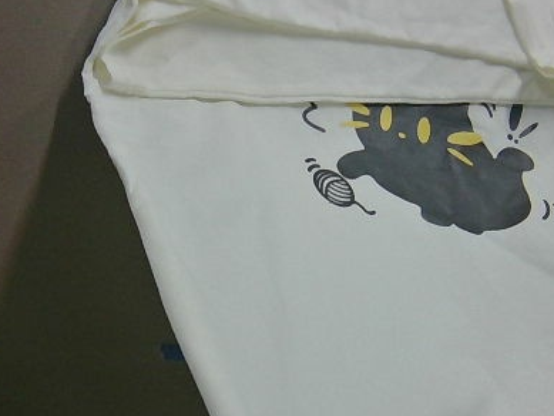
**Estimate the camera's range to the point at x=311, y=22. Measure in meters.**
0.463 m

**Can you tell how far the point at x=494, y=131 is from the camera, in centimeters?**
50.4 cm

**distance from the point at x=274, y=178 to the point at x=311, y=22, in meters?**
0.123 m

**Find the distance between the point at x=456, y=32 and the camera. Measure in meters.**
0.502 m

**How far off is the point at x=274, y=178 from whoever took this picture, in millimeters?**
410 mm

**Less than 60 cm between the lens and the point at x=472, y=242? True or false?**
true

